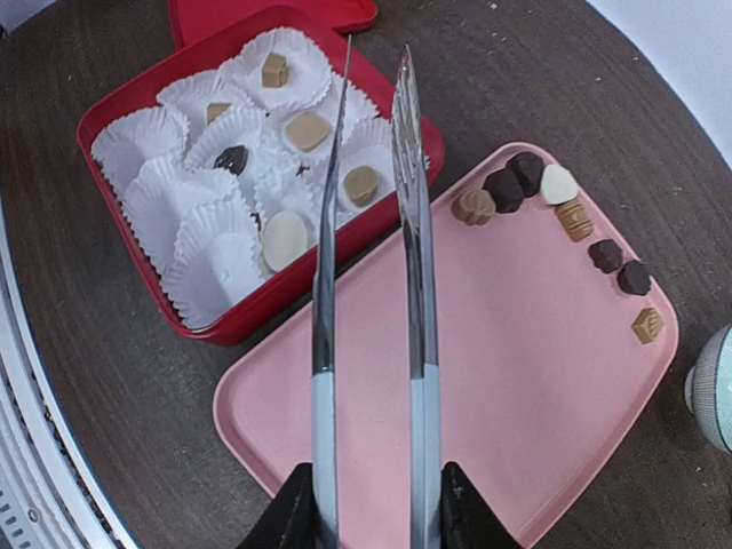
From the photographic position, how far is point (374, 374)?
232 millimetres

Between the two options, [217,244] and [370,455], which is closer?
[370,455]

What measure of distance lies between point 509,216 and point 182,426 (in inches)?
10.47

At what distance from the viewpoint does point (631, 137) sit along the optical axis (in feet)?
1.03

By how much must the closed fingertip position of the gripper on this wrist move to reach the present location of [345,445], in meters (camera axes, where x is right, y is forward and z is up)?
(-0.017, 0.127, -0.051)

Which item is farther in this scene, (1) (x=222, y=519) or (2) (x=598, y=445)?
(2) (x=598, y=445)

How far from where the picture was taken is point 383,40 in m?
0.31

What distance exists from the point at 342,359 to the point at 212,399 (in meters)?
0.09

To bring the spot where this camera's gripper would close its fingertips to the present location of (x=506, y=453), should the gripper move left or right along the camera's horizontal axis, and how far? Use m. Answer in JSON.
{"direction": "right", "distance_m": 0.087}

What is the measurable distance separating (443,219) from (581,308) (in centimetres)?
12.3

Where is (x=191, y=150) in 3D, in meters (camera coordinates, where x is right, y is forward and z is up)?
(-0.122, 0.236, 0.082)

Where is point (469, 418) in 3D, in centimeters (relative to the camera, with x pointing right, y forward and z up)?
(6.2, 23.0, -9.3)

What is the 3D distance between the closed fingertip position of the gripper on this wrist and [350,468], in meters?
0.14

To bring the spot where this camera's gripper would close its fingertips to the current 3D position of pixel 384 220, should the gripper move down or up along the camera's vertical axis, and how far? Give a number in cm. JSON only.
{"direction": "up", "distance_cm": 8.4}

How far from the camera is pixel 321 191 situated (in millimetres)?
246

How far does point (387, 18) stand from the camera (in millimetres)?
319

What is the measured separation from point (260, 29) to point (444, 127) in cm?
16.4

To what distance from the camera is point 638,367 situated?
249mm

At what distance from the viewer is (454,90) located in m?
0.30

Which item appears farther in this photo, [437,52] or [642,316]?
[437,52]

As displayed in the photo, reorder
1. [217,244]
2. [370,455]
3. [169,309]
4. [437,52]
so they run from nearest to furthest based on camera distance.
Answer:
[169,309]
[370,455]
[217,244]
[437,52]

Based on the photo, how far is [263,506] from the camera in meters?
0.20

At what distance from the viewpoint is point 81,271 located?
23.0 cm

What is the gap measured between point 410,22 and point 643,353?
0.36m

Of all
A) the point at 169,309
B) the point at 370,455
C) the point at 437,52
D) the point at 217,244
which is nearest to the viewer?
the point at 169,309

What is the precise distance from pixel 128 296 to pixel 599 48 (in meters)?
0.53

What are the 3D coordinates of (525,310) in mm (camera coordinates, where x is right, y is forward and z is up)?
(106, 252, -27)
